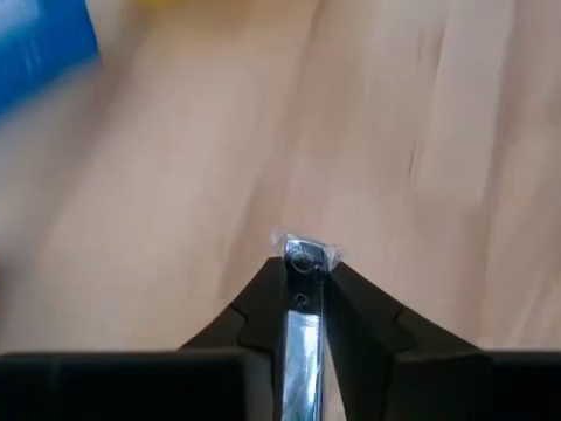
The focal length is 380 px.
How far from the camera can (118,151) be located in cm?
24.0

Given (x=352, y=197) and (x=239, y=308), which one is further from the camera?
(x=352, y=197)

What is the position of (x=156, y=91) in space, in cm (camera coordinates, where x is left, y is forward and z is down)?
(8.4, 25.4, -8.0)

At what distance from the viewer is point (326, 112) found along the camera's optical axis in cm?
24.6

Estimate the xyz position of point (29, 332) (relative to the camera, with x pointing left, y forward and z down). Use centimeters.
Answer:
(13.9, 20.4, 6.8)

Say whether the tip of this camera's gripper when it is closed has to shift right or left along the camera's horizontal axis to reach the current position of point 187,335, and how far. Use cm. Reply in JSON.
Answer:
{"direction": "left", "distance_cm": 5.8}

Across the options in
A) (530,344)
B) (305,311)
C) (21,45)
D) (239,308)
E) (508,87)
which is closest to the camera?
(239,308)

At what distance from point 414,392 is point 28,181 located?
258 millimetres

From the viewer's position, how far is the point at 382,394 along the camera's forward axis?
0.204 feet

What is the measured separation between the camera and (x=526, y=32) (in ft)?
0.865

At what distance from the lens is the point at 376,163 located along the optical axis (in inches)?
9.20

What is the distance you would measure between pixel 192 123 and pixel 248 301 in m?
0.190

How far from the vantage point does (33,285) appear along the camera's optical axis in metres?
0.213

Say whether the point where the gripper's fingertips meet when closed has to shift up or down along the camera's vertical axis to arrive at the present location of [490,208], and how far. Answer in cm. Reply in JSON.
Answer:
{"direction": "up", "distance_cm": 2.1}

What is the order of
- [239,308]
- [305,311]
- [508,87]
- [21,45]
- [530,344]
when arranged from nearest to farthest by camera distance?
[239,308] < [305,311] < [530,344] < [21,45] < [508,87]

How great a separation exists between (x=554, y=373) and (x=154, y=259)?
207mm

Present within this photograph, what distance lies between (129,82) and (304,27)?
0.420 feet

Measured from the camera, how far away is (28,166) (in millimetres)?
237

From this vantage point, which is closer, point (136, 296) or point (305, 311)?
point (305, 311)

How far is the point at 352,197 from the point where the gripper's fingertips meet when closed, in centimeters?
12.6

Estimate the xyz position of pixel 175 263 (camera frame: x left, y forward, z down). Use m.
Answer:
(0.060, 0.216, 0.031)

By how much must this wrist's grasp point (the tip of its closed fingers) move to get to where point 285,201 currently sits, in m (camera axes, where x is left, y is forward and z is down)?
(0.005, 0.117, -0.025)

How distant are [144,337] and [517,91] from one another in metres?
0.275

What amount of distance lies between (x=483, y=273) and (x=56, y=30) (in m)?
0.290

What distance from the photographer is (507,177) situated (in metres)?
0.229

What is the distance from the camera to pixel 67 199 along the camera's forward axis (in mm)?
229
